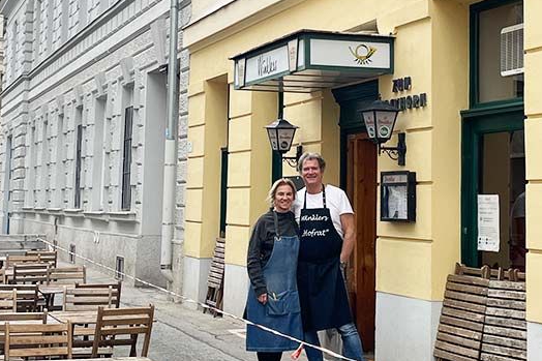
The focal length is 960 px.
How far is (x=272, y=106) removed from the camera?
12053mm

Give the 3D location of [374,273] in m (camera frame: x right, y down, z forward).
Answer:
(1.10, 0.98, 10.15)

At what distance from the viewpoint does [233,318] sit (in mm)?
12473

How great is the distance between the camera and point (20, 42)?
1210 inches

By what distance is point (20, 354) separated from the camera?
21.6ft

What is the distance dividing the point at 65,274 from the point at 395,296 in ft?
18.3

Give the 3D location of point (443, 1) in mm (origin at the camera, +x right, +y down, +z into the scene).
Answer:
(1459, -1516, 8094)

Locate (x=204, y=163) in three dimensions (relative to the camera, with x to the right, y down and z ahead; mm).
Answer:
(-953, -238, 13815)

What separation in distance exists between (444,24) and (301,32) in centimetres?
141

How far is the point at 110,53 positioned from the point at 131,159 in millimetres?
2924

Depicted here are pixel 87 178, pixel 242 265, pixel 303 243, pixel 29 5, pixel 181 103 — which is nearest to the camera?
pixel 303 243

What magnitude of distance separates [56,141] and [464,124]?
18753 millimetres

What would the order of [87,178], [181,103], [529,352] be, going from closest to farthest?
[529,352] → [181,103] → [87,178]

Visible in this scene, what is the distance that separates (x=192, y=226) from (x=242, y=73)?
419cm

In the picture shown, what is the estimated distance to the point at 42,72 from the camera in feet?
90.5

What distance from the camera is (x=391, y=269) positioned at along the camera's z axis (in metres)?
8.54

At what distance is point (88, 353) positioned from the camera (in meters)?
8.10

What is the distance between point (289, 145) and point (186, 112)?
13.4 feet

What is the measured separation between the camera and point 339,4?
32.3 feet

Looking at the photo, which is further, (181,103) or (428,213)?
(181,103)

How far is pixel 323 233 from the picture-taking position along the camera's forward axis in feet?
25.9

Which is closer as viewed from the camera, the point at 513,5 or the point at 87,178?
the point at 513,5

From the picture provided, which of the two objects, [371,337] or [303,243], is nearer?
[303,243]
